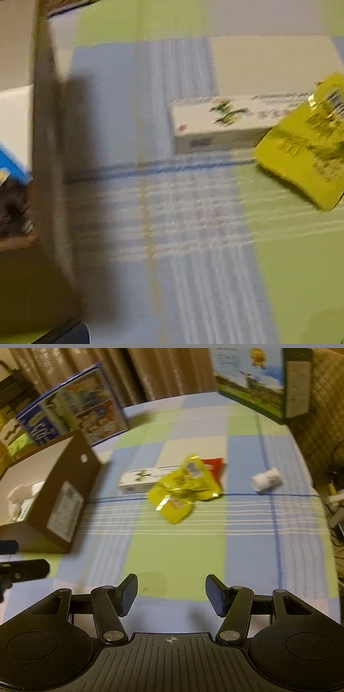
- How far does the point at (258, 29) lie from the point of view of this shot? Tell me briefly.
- I'd estimate 0.477 m.
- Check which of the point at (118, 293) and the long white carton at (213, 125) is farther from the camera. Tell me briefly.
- Probably the long white carton at (213, 125).
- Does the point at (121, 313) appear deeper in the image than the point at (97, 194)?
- no
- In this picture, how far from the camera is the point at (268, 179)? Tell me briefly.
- 0.351 m from the camera.
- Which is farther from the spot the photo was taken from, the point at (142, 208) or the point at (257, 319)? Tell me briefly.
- The point at (142, 208), by depth.
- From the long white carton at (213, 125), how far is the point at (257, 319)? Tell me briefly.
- It's about 0.156 m.
